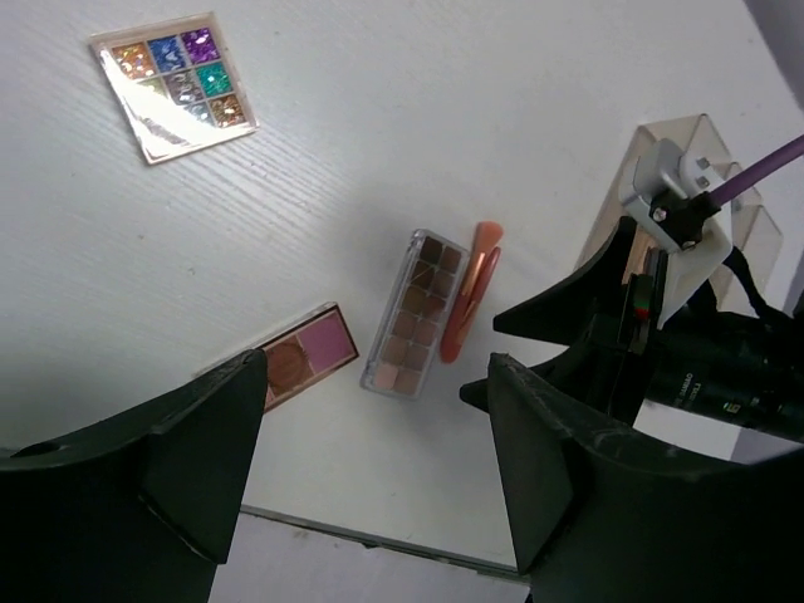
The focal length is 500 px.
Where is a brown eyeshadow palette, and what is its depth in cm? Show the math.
Location: (415, 314)
Endpoints: (388, 394), (443, 239)
Apparent size = √((443 − 388)² + (394 − 239)²) = 164 px
Real size ≈ 13.1 cm
Distance = focal length × real size ÷ apparent size = 500 × 13.1 ÷ 164 = 39.9 cm
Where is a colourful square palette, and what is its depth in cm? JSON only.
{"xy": [173, 86], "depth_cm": 28.7}
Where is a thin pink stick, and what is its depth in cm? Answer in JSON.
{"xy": [488, 269], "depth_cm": 41.8}
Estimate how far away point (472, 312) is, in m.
0.418
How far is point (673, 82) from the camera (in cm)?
52.9
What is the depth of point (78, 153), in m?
0.270
